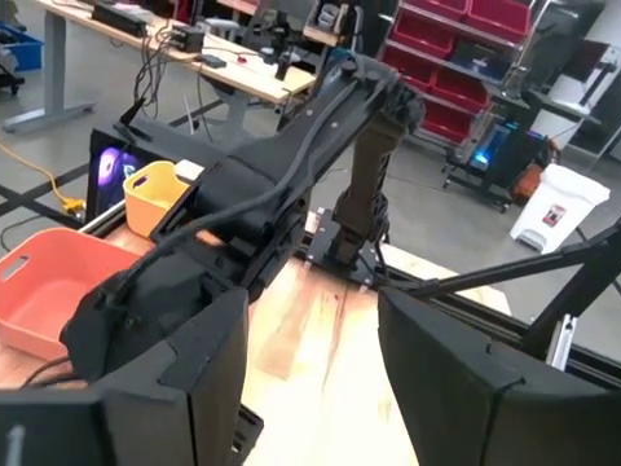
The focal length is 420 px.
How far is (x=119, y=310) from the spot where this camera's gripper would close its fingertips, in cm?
14.9

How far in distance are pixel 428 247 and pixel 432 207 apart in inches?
27.57

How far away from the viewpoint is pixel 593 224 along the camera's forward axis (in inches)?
151.53

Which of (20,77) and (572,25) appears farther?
(572,25)

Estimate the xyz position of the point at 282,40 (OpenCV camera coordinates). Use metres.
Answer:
(-0.157, -1.070, 2.329)

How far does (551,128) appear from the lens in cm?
386.8

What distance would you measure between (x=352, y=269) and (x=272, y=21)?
6.600ft

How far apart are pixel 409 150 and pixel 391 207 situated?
1.583 meters

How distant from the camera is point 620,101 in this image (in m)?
4.746

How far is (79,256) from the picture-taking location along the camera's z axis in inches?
20.12

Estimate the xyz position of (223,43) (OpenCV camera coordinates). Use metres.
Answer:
(-0.482, -1.044, 2.277)

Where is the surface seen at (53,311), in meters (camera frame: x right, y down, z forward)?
(-0.313, 0.095, 0.484)

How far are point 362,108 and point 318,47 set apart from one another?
12.387 feet

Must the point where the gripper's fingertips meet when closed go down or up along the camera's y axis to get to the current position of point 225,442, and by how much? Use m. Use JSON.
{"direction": "down", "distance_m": 0.021}

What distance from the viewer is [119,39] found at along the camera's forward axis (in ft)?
6.064

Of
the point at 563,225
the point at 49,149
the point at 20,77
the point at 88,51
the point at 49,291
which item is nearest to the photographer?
the point at 49,291

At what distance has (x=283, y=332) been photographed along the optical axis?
1.968 feet

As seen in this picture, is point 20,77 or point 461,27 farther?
point 461,27

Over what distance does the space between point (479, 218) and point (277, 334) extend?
3.344 metres

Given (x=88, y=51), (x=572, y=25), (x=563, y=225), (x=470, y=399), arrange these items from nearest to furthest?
(x=470, y=399) → (x=563, y=225) → (x=88, y=51) → (x=572, y=25)

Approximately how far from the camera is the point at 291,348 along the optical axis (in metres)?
0.579

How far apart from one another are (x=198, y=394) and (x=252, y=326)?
542mm

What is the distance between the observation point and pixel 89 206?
4.573 feet

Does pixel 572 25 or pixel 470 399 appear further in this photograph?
pixel 572 25

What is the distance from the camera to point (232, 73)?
1893mm

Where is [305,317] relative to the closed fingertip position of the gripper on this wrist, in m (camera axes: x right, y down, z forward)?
(-0.009, 0.109, 0.531)

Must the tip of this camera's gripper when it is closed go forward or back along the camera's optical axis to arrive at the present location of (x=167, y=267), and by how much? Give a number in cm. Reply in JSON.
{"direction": "forward", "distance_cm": 12.6}
